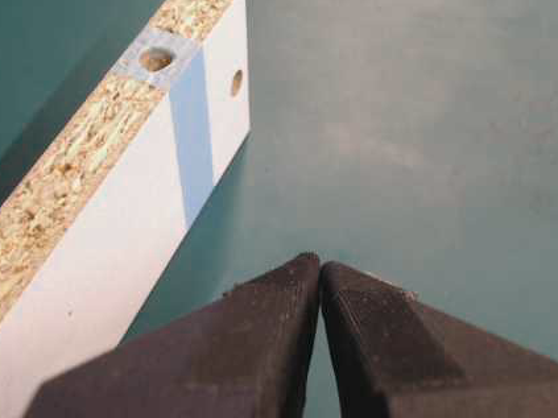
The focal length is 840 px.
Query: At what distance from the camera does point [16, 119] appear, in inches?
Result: 10.6 in
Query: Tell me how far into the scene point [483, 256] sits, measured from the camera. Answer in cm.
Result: 24.3 cm
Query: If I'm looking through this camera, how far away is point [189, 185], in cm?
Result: 23.4 cm
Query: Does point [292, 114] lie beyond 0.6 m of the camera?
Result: no
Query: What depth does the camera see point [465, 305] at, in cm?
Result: 23.2 cm
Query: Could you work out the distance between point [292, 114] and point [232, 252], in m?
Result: 0.058 m
